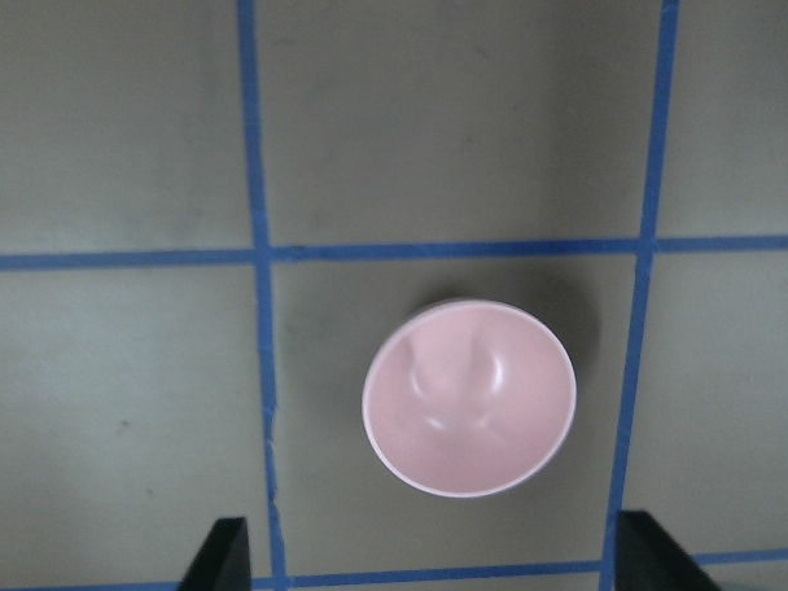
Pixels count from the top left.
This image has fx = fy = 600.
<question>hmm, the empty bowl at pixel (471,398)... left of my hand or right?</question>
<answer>right</answer>
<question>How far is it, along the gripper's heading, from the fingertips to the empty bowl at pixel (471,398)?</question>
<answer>about 22.4cm</answer>
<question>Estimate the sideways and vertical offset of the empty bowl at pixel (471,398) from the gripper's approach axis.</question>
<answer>right: 4.2cm, down: 2.0cm</answer>
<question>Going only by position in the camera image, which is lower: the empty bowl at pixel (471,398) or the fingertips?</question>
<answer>the fingertips</answer>
